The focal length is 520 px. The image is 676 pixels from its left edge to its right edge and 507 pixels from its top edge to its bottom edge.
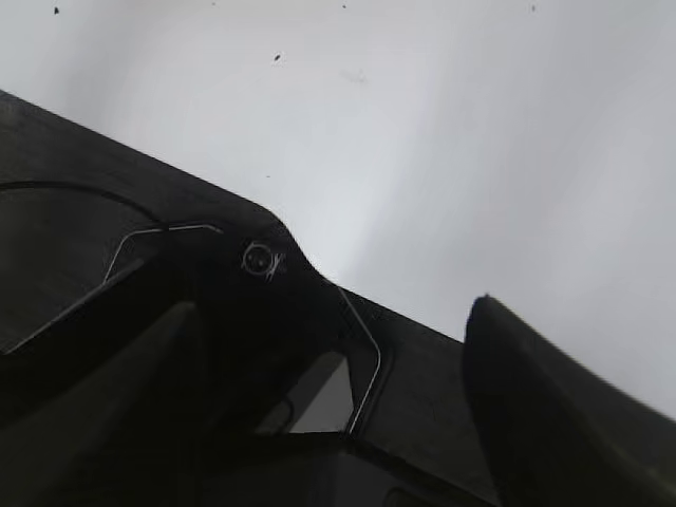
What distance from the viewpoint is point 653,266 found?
275mm

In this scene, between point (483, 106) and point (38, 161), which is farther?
point (38, 161)

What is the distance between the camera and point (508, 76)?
0.28 meters

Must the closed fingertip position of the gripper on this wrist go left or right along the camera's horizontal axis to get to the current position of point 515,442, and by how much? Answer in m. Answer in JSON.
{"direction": "right", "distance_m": 0.032}

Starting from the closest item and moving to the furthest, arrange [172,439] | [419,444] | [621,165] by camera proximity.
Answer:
[172,439] → [621,165] → [419,444]

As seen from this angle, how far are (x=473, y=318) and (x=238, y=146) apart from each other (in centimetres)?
23.0

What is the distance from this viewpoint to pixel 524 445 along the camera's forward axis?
3.51 inches

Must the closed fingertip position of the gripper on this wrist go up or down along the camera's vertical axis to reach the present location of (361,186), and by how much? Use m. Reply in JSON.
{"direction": "up", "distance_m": 0.053}

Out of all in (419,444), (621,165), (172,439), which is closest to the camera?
(172,439)

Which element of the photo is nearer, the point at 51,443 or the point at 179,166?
the point at 51,443

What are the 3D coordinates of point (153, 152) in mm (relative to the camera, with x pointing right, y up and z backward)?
(-115, 50, -320)

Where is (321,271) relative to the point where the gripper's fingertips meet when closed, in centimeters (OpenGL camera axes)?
(-1.0, 0.3, -18.4)

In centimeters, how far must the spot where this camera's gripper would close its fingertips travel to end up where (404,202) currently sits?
18.4

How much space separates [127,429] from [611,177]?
0.27 meters

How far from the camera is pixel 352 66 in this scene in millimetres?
298

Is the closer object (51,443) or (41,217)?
(51,443)

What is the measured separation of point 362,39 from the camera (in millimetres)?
296

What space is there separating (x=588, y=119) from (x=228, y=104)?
0.664 ft

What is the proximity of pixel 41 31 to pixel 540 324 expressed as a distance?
35.0 cm

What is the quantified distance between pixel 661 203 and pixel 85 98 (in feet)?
1.11

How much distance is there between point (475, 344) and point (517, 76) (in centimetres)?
21.4

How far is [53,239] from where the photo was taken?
1125mm

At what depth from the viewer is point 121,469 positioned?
79 millimetres

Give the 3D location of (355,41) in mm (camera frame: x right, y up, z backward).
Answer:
(9, 110, -297)

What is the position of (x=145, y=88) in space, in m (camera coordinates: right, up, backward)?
(-0.119, 0.089, -0.319)

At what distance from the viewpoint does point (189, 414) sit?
110mm

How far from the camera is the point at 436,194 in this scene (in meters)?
0.29
